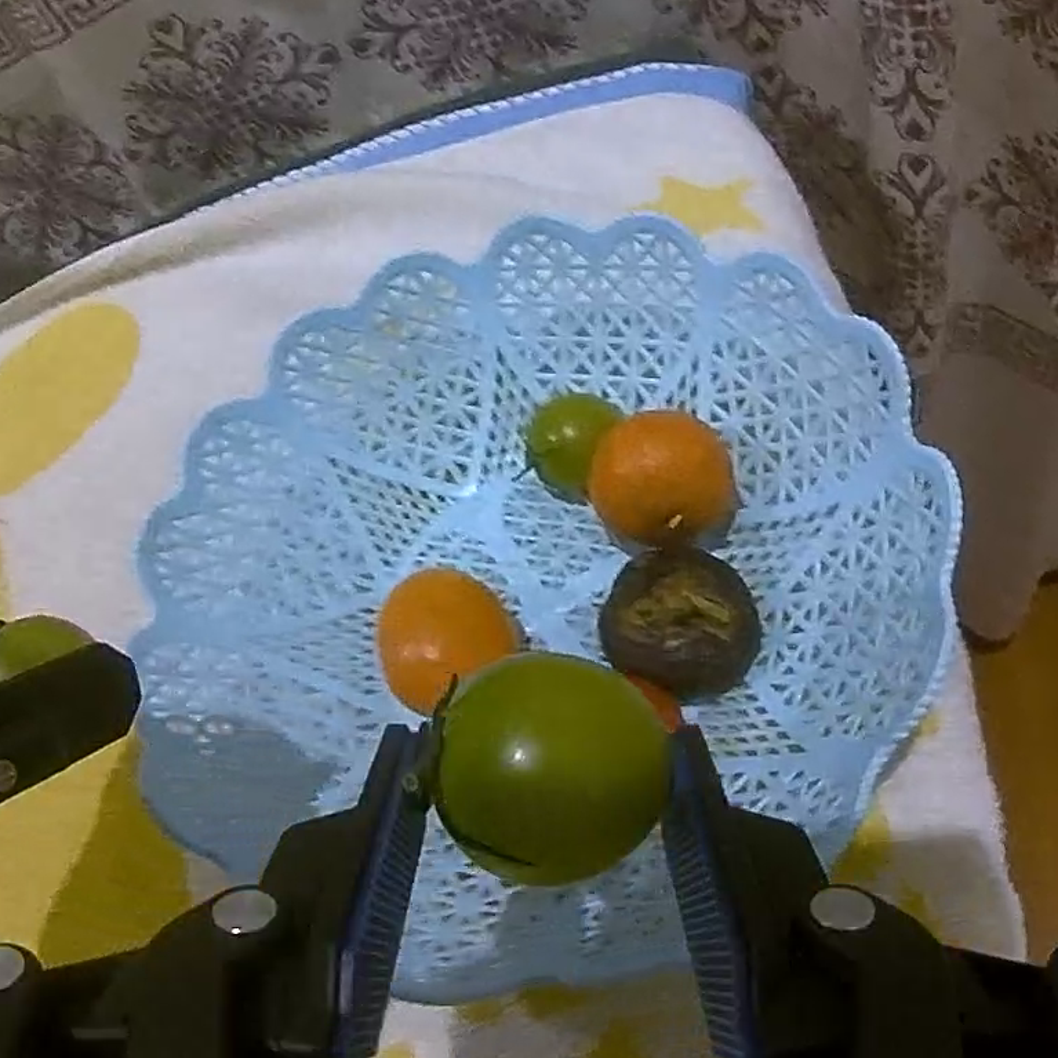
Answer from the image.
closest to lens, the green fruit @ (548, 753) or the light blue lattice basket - The green fruit
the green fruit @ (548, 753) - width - 3 cm
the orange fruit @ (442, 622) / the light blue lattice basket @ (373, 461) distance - 8 cm
